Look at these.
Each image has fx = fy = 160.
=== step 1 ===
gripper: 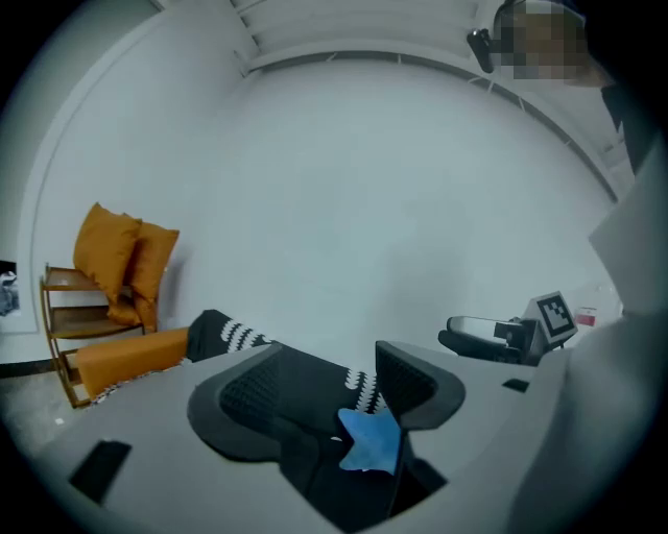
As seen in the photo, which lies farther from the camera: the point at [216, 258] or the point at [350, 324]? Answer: point at [216, 258]
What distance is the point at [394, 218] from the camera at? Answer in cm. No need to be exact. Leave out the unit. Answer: 58
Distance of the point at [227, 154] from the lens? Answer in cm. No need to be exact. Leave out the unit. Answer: 79
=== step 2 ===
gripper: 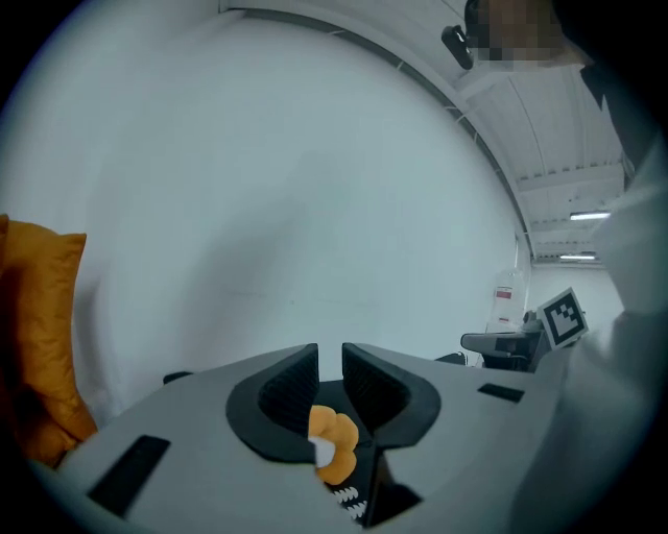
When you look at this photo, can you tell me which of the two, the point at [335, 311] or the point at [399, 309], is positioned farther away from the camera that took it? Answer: point at [399, 309]
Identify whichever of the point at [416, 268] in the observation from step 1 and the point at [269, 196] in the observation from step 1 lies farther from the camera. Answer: point at [269, 196] in the observation from step 1
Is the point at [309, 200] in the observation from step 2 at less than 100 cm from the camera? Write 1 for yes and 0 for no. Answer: 1
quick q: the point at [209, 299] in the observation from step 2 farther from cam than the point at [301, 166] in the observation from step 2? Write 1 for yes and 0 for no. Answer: 0
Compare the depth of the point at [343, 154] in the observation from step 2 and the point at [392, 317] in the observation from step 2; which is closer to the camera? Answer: point at [343, 154] in the observation from step 2
